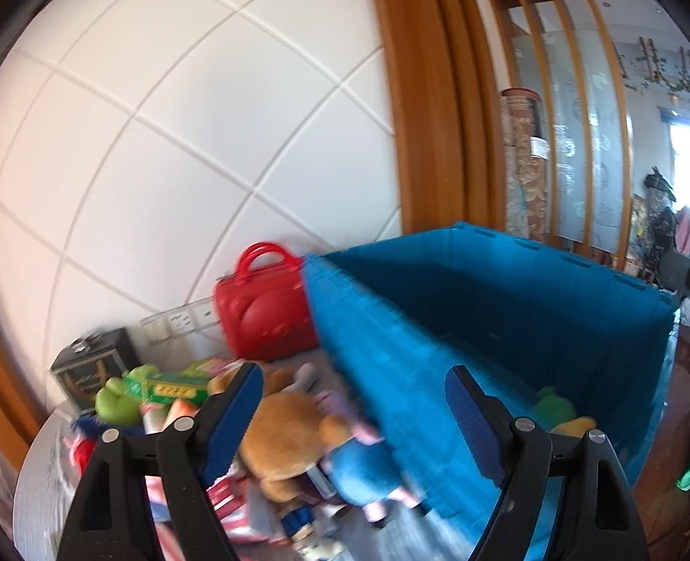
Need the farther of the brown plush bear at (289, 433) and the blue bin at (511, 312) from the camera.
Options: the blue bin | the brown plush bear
the blue bin

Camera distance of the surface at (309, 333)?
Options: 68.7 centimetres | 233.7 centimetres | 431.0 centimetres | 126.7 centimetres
68.7 centimetres

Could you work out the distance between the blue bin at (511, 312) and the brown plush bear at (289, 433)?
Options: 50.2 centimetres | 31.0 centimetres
50.2 centimetres

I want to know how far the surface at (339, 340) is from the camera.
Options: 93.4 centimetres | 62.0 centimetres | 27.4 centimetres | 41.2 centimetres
41.2 centimetres

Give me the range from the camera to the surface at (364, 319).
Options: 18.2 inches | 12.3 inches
12.3 inches

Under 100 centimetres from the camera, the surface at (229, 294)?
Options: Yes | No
Yes

